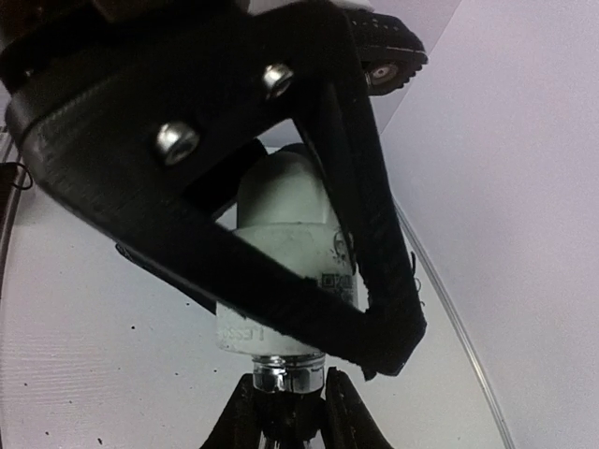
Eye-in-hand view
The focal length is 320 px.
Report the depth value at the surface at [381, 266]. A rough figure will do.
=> Approximately 6 cm
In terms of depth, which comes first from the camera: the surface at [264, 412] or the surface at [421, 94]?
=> The surface at [264, 412]
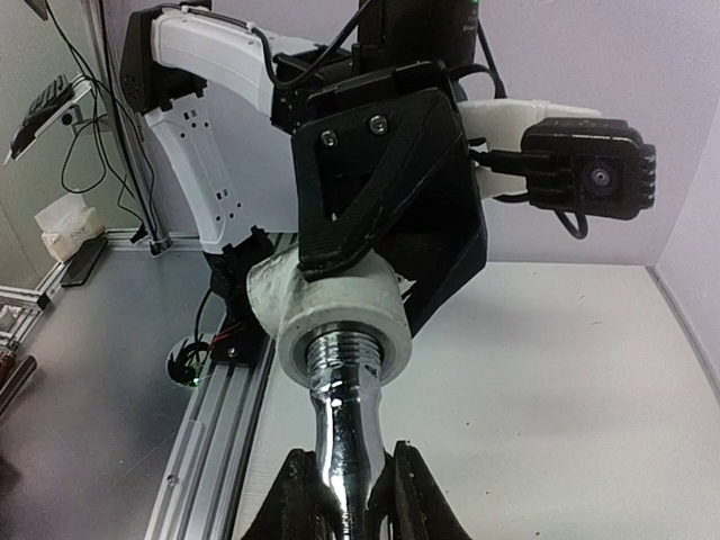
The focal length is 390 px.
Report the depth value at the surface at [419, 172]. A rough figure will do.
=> Approximately 12 cm
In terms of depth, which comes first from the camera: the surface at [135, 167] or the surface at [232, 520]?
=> The surface at [232, 520]
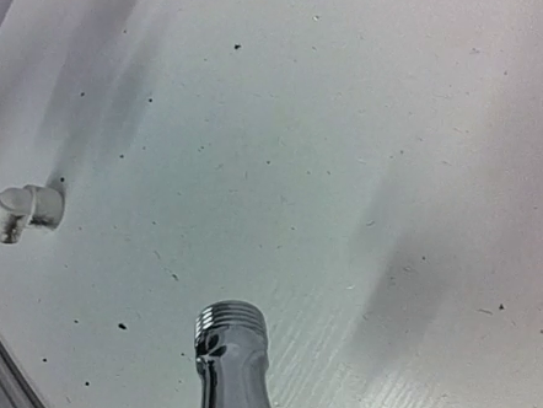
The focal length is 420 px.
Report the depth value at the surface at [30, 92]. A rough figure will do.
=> Approximately 40 cm
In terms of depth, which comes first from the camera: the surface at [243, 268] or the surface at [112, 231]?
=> The surface at [243, 268]
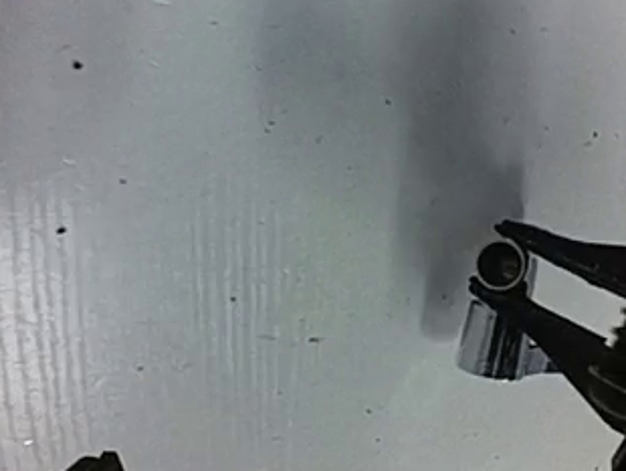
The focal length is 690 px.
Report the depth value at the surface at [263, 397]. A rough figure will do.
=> Approximately 25 cm
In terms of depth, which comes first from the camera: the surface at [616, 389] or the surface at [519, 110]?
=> The surface at [616, 389]
